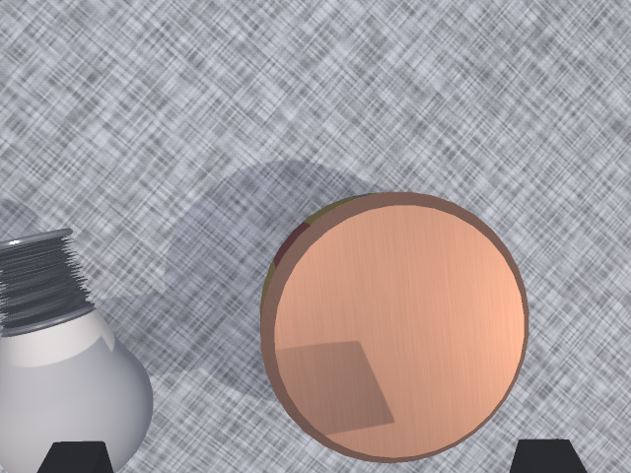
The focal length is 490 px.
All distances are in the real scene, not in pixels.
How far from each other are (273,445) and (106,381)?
71mm

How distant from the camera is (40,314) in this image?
13.8 centimetres

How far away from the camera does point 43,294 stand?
5.44 inches

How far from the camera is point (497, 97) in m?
0.181

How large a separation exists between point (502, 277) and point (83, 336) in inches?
4.90

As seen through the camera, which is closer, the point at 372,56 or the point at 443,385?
the point at 443,385

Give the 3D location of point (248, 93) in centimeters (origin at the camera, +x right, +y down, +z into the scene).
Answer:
(-2.3, -5.0, 17.1)

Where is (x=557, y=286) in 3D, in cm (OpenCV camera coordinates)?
(9.4, 1.9, 18.9)

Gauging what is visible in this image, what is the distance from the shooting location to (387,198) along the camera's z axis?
0.145 metres

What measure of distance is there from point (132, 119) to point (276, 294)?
80 millimetres

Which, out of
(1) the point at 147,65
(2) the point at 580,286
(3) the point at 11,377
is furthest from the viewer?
(2) the point at 580,286

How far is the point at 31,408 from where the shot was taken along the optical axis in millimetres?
129

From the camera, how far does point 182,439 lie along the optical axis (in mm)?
176

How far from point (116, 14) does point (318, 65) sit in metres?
0.070

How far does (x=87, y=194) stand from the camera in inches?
6.56

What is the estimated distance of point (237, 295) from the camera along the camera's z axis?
17.5 centimetres

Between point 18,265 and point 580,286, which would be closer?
point 18,265
